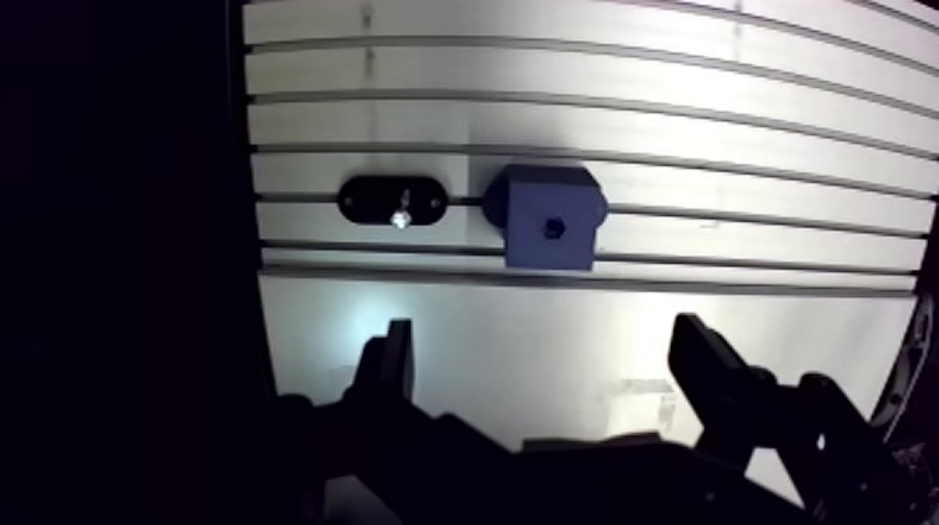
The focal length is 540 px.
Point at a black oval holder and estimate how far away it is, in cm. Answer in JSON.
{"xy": [366, 198], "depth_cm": 49.1}
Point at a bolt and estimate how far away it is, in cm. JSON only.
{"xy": [401, 215], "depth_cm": 46.0}
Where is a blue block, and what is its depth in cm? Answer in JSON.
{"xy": [548, 254], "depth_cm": 44.4}
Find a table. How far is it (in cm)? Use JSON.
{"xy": [587, 328], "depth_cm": 53.7}
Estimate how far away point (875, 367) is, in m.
0.528
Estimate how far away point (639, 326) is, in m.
0.530
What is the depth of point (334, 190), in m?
0.507
